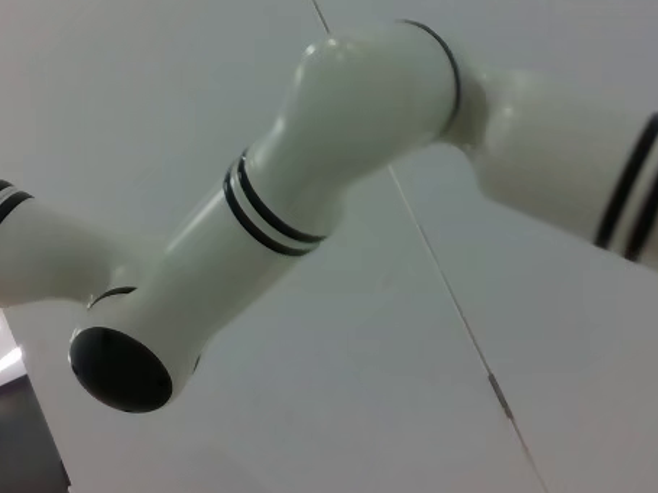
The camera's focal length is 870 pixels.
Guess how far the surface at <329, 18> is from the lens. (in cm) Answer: About 92.1 cm.
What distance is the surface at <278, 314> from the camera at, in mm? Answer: The camera is 869 mm from the surface at <278, 314>.
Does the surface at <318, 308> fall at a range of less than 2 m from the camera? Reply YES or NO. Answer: YES.
